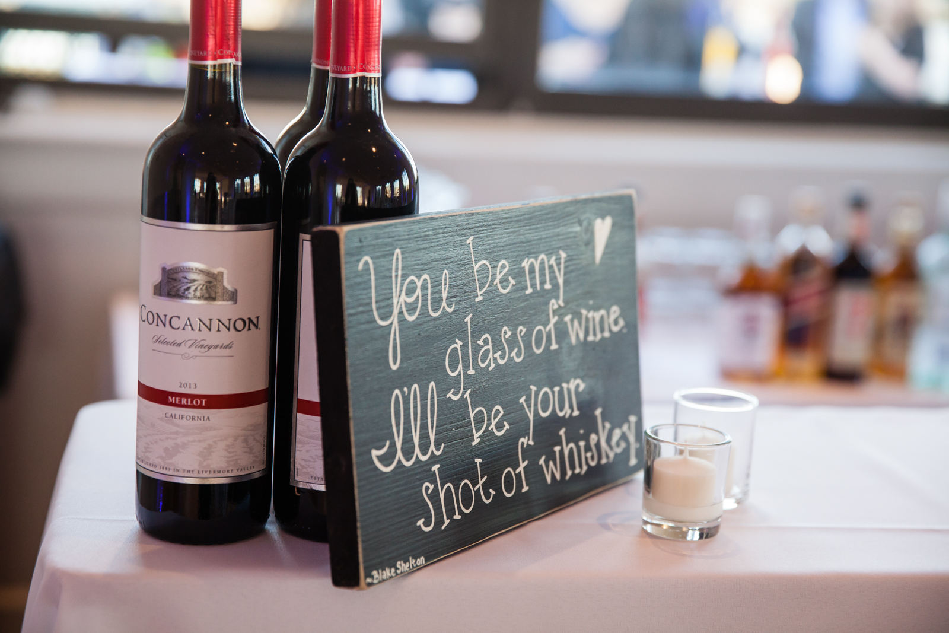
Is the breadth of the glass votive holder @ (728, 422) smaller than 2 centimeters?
no
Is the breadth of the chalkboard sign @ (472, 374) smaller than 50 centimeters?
yes
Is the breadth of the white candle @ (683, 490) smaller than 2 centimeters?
no
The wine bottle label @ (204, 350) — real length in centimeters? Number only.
13.8
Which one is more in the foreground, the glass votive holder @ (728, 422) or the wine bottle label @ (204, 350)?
wine bottle label
